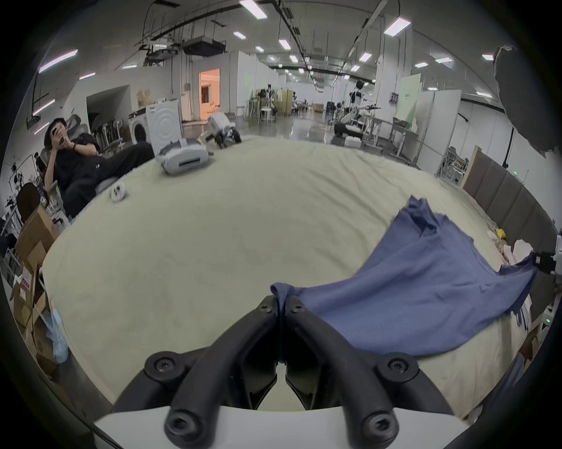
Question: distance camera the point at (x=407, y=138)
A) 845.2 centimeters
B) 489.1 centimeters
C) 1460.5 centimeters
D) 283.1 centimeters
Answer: D

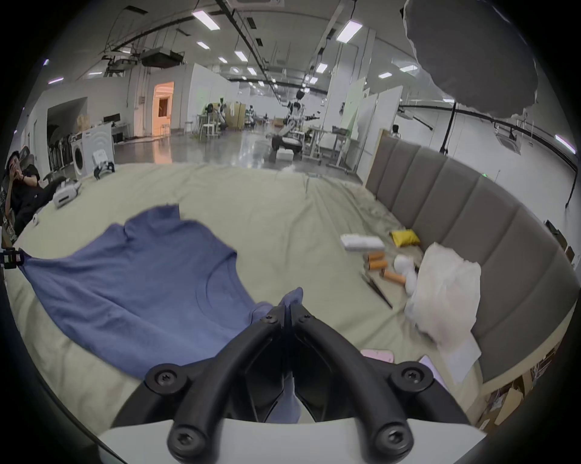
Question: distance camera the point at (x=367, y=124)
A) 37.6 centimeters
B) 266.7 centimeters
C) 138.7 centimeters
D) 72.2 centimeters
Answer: B

